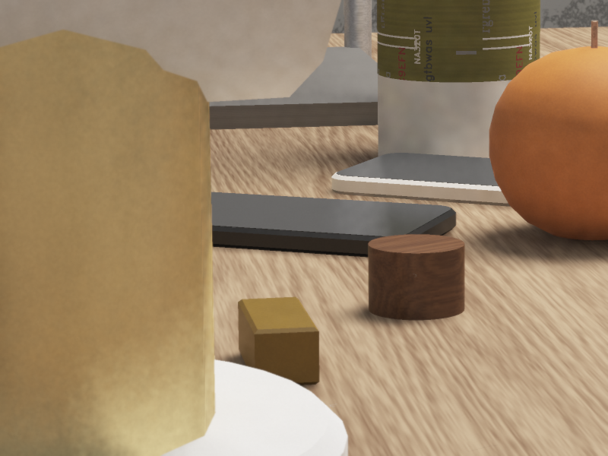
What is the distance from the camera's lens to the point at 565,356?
688 millimetres

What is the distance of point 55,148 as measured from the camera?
1.457 feet

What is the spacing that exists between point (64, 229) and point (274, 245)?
403mm

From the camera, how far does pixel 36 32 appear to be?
43.9 centimetres

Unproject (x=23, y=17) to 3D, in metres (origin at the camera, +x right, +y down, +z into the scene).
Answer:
(-0.054, -0.041, 0.434)

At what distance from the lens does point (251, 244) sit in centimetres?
85.2

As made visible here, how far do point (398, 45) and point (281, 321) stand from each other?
38.8 cm

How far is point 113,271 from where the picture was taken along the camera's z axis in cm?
45.5

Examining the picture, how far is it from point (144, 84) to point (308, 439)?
0.085m

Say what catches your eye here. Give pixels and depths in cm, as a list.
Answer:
- cylinder (416, 277): 73.4 cm

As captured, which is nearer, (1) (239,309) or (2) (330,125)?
(1) (239,309)

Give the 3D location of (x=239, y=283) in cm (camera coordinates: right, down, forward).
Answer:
(-2.3, 2.0, 79.5)

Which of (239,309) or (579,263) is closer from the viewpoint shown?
(239,309)

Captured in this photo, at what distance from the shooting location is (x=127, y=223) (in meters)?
0.455

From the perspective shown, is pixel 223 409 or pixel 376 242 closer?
pixel 223 409

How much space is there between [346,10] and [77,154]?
97.5 centimetres

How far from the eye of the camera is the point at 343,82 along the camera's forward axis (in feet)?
4.083

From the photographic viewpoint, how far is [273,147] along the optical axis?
3.608 feet
